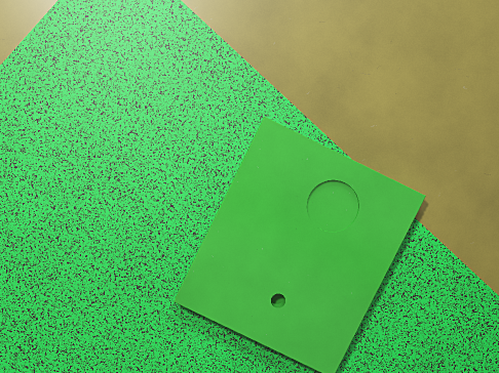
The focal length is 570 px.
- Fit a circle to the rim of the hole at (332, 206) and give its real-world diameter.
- 4 cm.
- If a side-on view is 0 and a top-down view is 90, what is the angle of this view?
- 86 degrees.
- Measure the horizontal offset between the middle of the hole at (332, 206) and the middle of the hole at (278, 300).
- 9 cm.
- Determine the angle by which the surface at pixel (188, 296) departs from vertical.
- 90 degrees.
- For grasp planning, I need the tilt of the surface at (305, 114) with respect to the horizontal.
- 2 degrees.
